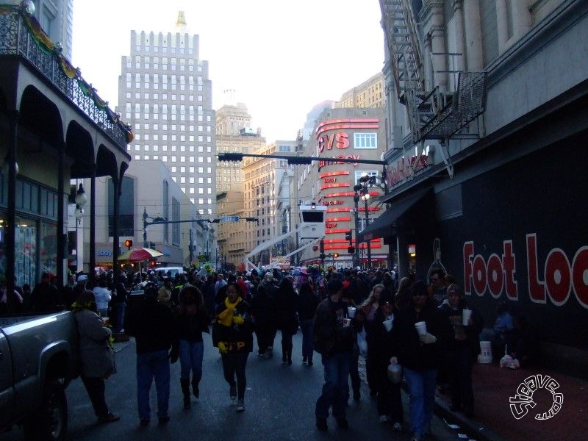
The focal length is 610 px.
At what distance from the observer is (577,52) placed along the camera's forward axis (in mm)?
9406

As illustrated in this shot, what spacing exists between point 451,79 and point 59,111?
397 inches

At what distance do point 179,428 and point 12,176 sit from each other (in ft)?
23.8

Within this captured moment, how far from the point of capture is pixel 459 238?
51.5 feet

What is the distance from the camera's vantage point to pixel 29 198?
1975 centimetres

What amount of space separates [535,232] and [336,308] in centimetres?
548

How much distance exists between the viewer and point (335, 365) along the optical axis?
7438 mm

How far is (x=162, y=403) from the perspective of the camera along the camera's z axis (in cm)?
783

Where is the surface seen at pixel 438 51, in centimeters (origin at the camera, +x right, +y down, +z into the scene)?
(398, -467, 1678)

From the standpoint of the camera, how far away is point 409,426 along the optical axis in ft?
24.6

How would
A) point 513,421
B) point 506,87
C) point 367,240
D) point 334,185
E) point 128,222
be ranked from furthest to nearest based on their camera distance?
point 334,185, point 128,222, point 367,240, point 506,87, point 513,421

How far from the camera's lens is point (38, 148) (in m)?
18.9

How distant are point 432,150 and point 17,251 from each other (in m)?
12.8

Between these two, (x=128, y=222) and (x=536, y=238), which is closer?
(x=536, y=238)

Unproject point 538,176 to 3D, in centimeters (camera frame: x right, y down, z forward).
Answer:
(444, -80, 1108)

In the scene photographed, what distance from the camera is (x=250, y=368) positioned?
1212cm

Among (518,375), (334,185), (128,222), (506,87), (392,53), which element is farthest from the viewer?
(334,185)

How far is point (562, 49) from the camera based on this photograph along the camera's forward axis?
992 centimetres

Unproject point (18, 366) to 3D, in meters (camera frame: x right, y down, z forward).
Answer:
(-2.49, 1.32, 5.50)

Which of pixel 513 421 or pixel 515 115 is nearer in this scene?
pixel 513 421

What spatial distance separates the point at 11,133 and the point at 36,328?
24.1 feet

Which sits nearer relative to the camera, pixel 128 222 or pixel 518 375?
pixel 518 375

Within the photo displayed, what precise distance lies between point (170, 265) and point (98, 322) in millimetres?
69356
